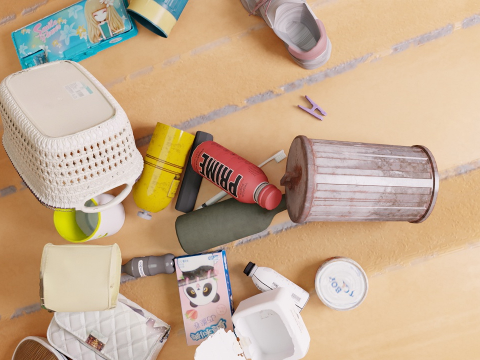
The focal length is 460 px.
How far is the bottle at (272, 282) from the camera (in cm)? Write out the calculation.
Edges: (245, 267), (306, 304)
Physical size across the view ≈ 12.0 cm
Size in pixels = √((306 − 245)² + (304 − 267)²) = 71 px
Distance from the camera = focal length × physical size / size in pixels = 460 × 12.0 / 71 = 77.7 cm
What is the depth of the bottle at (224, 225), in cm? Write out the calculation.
Edges: (177, 238), (285, 201)
Physical size across the view ≈ 19.2 cm
Size in pixels = √((285 − 177)² + (238 − 201)²) = 114 px
Distance from the camera = focal length × physical size / size in pixels = 460 × 19.2 / 114 = 77.5 cm
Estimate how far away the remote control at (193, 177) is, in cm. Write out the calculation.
Edges: (205, 131), (183, 212)
Physical size across the view ≈ 14.8 cm
Size in pixels = √((205 − 183)² + (212 − 131)²) = 84 px
Distance from the camera = focal length × physical size / size in pixels = 460 × 14.8 / 84 = 81.0 cm
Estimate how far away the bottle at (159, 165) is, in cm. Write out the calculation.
Edges: (177, 128), (144, 218)
Physical size across the view ≈ 16.6 cm
Size in pixels = √((177 − 144)² + (218 − 128)²) = 96 px
Distance from the camera = focal length × physical size / size in pixels = 460 × 16.6 / 96 = 79.5 cm
